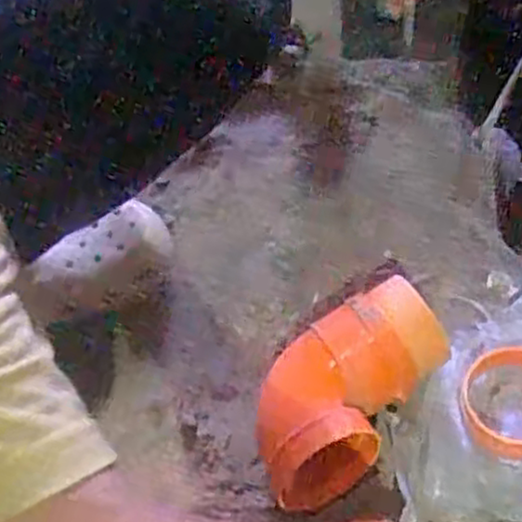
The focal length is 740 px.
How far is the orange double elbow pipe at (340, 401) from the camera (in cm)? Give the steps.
Edge pixels: (271, 491), (440, 321)
True span: about 18.7 cm
Apparent span = sqrt((440 - 271)^2 + (491 - 321)^2) = 240 px
Distance from the camera = focal length * true span / apparent span = 740 * 18.7 / 240 = 57.7 cm
